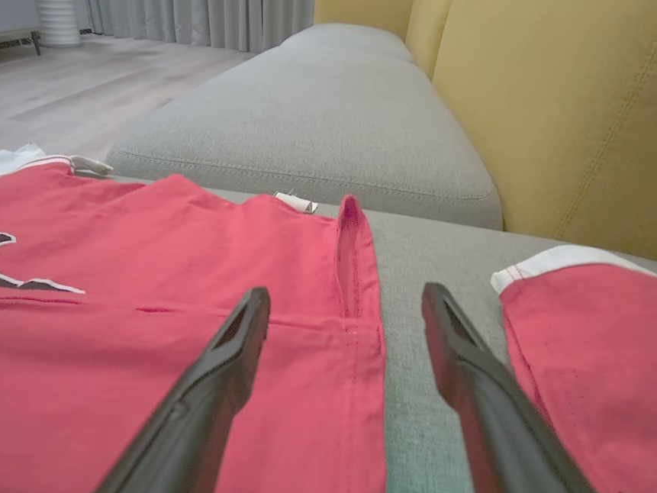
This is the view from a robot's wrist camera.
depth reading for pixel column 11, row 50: 99.5 inches
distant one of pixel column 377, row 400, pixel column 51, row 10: Pixel column 51, row 10
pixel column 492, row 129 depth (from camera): 25.4 inches
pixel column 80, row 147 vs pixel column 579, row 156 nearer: Pixel column 579, row 156
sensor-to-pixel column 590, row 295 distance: 7.1 inches
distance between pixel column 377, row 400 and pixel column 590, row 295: 4.8 inches
